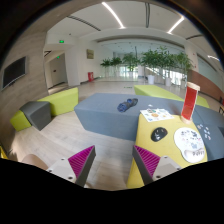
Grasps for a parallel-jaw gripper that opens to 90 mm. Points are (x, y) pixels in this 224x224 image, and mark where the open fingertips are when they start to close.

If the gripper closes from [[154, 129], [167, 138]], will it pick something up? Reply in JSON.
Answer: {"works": true}

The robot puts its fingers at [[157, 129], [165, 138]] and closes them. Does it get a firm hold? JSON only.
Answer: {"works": true}

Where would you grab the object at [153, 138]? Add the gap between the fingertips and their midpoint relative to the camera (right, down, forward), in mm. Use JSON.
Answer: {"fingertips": [[153, 129], [161, 142]], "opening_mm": 89, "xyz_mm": [208, 110, 356]}

